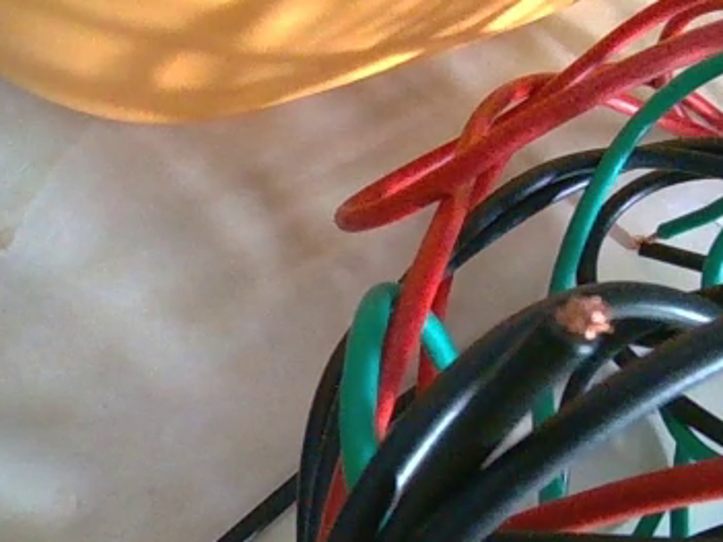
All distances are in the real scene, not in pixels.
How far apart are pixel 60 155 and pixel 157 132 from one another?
16mm

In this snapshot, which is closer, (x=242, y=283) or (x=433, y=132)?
(x=242, y=283)

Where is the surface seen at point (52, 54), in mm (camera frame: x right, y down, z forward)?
(-41, -28, 106)

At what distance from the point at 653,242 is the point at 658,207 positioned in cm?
1.0

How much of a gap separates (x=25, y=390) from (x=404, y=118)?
0.080 meters

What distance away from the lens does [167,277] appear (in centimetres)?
12.6

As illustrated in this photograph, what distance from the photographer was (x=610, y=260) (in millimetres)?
152

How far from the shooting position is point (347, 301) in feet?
0.439

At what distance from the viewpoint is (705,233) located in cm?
15.9

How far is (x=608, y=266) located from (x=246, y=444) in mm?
75

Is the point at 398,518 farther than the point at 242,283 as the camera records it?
No

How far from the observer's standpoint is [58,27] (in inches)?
3.90

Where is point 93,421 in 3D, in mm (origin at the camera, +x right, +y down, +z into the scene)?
(-39, 22, 115)

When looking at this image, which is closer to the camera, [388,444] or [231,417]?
[388,444]

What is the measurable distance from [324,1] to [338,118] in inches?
1.68

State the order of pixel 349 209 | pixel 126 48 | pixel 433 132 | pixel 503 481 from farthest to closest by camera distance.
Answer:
pixel 433 132, pixel 349 209, pixel 126 48, pixel 503 481

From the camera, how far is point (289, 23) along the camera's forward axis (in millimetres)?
106

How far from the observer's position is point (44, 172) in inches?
4.95

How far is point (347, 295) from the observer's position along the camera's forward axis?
0.134 metres

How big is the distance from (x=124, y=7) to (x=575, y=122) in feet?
0.315

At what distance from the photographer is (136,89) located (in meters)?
0.114

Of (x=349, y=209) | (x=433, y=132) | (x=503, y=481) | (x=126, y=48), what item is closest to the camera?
(x=503, y=481)

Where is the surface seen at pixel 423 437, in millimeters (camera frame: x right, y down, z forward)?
(5, 12, 60)
